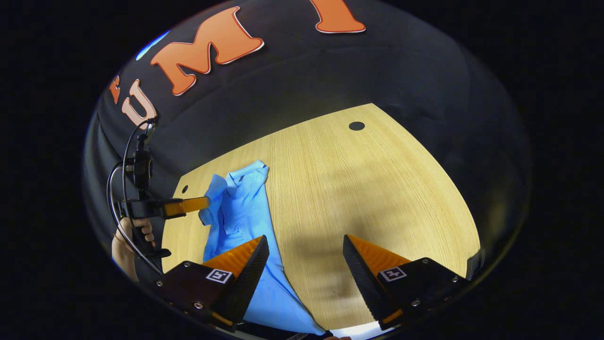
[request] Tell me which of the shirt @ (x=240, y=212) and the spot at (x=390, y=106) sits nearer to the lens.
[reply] The shirt @ (x=240, y=212).
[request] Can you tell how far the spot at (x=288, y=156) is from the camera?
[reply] 46.6 centimetres.
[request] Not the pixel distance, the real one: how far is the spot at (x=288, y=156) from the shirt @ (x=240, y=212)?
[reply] 23.9 centimetres.
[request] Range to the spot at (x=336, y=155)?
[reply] 39.6 centimetres.
